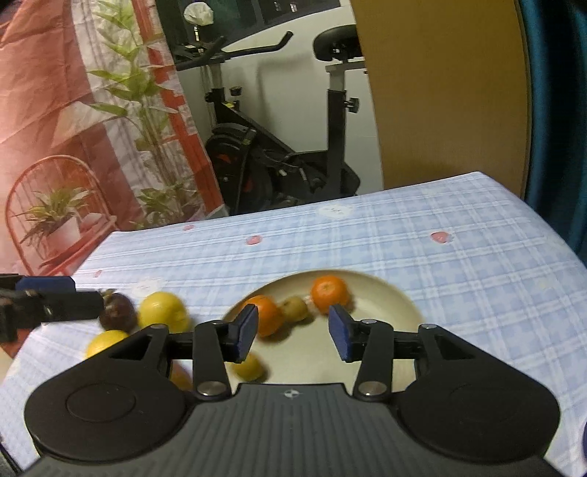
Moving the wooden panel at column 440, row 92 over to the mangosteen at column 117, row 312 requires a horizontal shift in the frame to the left.
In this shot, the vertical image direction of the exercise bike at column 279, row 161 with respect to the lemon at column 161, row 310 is up.
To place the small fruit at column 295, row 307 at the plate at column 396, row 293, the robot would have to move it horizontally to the right in the image.
